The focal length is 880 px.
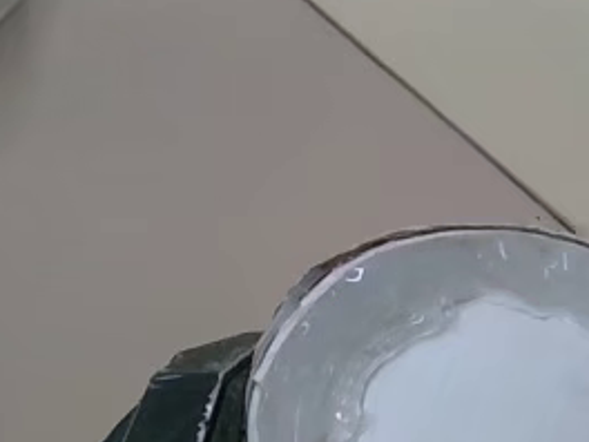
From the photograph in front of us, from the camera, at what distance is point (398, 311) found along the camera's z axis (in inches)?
3.35

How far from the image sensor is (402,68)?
29.8 centimetres

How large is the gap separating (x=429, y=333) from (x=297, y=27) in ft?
0.795

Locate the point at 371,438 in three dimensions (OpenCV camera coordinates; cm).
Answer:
(0.7, 1.9, 7.6)

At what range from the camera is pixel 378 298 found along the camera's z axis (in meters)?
0.085

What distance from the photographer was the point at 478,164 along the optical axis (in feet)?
0.853

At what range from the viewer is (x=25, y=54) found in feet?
0.971

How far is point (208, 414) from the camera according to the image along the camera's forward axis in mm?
74

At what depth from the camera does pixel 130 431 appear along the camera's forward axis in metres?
0.072

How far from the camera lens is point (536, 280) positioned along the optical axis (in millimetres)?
87

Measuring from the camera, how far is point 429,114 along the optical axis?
0.278 metres

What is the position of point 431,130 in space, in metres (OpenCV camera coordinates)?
(0.042, -0.028, 0.272)

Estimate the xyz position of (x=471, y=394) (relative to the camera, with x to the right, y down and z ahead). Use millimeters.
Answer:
(16, 16, 79)
